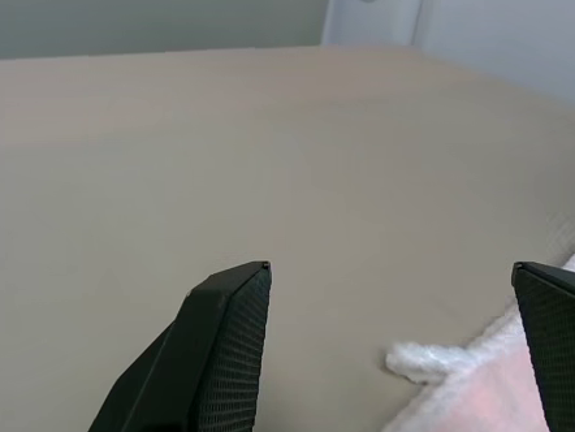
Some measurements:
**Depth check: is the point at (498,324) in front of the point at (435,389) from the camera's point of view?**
nope

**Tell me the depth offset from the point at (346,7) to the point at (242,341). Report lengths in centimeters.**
-95 centimetres

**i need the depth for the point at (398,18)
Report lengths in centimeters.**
95 centimetres

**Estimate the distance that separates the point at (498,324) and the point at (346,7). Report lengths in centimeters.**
92 centimetres

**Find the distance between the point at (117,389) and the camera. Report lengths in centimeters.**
7 centimetres

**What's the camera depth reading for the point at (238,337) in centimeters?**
8 centimetres

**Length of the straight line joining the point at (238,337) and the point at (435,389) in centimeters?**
14 centimetres

